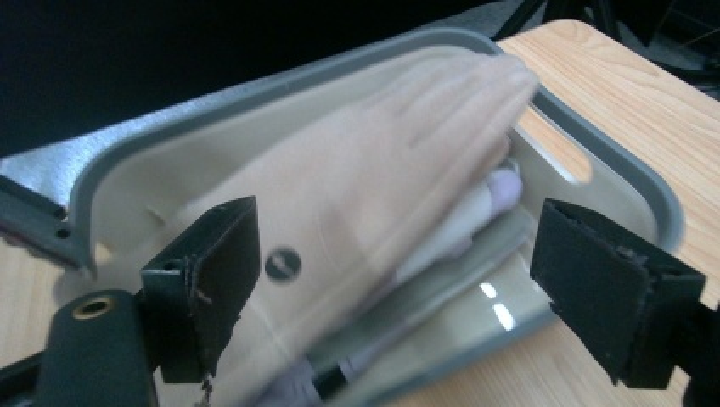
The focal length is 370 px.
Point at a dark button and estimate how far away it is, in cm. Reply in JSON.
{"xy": [282, 262], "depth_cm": 15.3}
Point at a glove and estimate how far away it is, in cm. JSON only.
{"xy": [357, 195], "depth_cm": 16.6}
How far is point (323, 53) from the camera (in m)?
1.183
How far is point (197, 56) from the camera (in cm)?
100.6
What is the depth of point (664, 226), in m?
0.155
